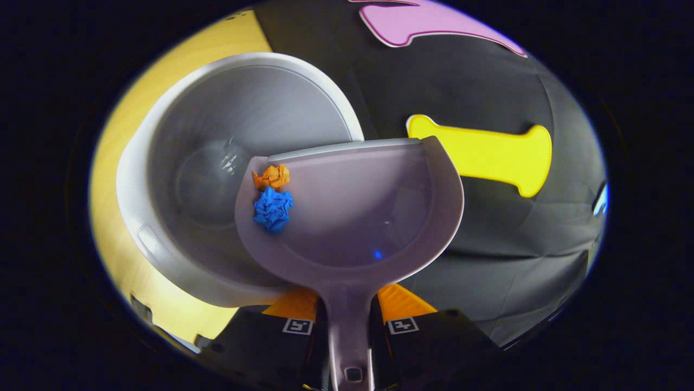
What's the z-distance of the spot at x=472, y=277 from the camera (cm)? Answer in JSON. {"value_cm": 41.9}
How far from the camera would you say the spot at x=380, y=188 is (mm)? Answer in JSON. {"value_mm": 169}
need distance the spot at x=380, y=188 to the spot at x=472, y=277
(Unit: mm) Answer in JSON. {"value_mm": 557}
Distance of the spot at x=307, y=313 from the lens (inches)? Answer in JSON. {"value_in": 3.1}
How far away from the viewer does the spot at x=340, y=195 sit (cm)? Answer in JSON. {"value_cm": 17.2}
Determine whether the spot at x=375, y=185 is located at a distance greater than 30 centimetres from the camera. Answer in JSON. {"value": false}
